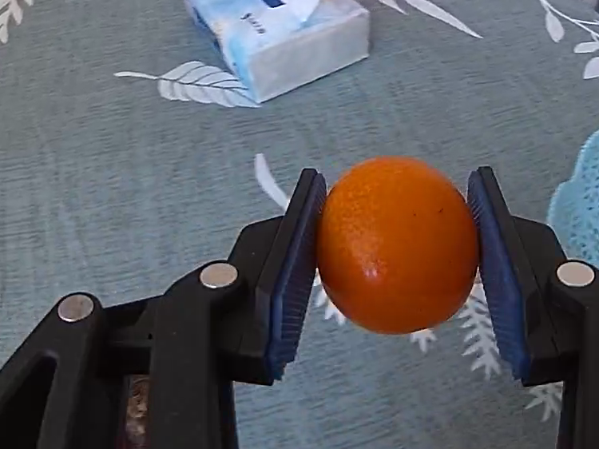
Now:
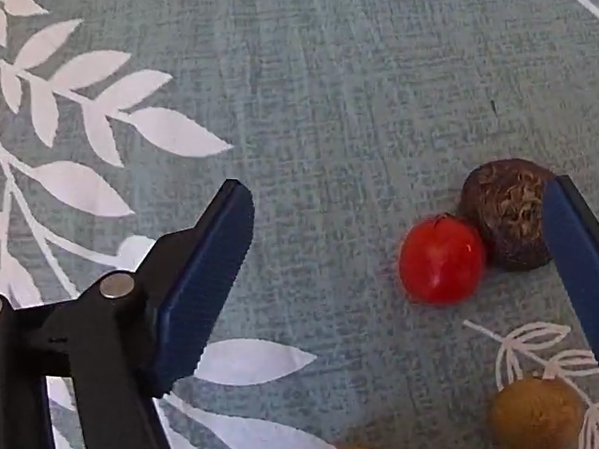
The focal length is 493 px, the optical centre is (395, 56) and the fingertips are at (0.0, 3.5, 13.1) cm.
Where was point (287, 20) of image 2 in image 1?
[24, 241]
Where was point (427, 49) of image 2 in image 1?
[119, 265]
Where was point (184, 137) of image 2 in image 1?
out of view
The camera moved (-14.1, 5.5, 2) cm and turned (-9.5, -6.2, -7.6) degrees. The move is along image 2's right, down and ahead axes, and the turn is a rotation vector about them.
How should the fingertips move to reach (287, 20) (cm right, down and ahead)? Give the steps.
Match in image 1: (24, 241)
Lens distortion: too large to triangulate
Depth ~ 21.1 cm
Right of the camera = (x - centre x) * depth / focal length = (287 - 395) * 21.1 / 493 = -4.6 cm
Down from the camera = (y - centre y) * depth / focal length = (20 - 56) * 21.1 / 493 = -1.5 cm
Offset = (right, down, depth) - fingertips = (-4.6, -1.5, 21.1) - (0.0, 3.5, 13.1) = (-4.6, -5.0, 8.0) cm
Between the fingers? no
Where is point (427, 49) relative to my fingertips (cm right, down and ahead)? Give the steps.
Match in image 1: (119, 265)
Lens distortion: too large to triangulate
Depth ~ 21.3 cm
Right of the camera = (x - centre x) * depth / focal length = (427 - 395) * 21.3 / 493 = 1.4 cm
Down from the camera = (y - centre y) * depth / focal length = (49 - 56) * 21.3 / 493 = -0.3 cm
Offset = (right, down, depth) - fingertips = (1.4, -0.3, 21.3) - (0.0, 3.5, 13.1) = (1.4, -3.8, 8.2) cm
Between the fingers? no
